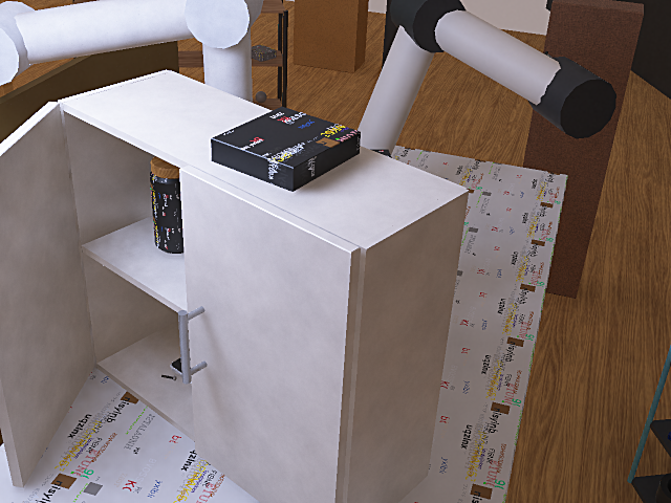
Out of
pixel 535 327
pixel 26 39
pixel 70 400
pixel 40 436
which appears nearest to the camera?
pixel 40 436

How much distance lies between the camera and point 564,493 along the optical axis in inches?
80.07

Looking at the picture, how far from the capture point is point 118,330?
130.0 cm

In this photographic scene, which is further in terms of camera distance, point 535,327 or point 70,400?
point 535,327

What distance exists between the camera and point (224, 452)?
1094 mm

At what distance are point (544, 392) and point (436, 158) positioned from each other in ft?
2.574

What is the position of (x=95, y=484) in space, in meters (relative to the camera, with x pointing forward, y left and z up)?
(1.097, 0.314, -0.306)

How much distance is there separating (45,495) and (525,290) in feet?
2.923

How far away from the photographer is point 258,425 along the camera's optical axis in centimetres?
101.4

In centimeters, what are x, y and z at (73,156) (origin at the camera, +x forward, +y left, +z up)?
(111.3, 34.8, 12.6)

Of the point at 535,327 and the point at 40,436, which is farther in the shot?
the point at 535,327

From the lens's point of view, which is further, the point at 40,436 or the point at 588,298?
the point at 588,298

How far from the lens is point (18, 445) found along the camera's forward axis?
105.6cm

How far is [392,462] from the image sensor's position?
103.1 cm

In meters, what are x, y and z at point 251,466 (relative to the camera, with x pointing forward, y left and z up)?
(1.063, 0.107, -0.274)

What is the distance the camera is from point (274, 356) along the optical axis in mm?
937

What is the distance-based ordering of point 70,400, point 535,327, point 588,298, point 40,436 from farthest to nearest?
1. point 588,298
2. point 535,327
3. point 70,400
4. point 40,436

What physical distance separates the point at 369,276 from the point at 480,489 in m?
0.452

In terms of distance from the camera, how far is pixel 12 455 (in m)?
1.055

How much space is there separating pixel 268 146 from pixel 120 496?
0.507m

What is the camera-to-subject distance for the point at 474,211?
179.4 centimetres

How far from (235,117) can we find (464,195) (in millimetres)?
322

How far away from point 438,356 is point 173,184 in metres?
0.414
